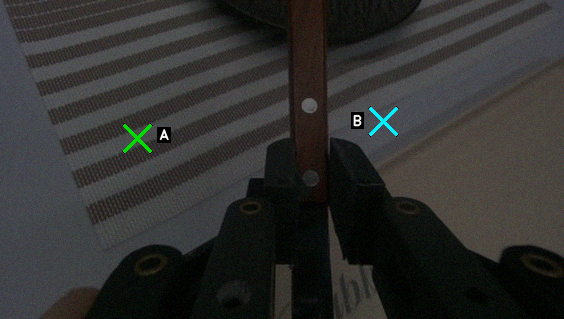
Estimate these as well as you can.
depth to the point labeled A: 6.7 in
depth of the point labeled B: 8.0 in
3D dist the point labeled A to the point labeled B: 6.4 in
